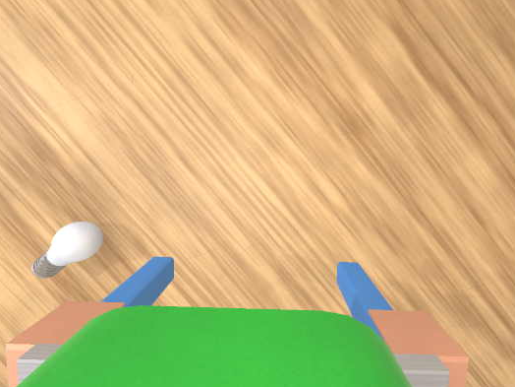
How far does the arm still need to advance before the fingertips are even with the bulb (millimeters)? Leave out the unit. 21
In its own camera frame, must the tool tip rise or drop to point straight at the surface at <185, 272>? down
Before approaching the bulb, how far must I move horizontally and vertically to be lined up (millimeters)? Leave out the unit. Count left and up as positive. (+126, +3)
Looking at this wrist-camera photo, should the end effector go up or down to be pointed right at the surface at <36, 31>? up
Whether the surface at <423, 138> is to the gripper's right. Yes.
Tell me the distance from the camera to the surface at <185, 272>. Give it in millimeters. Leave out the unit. 177
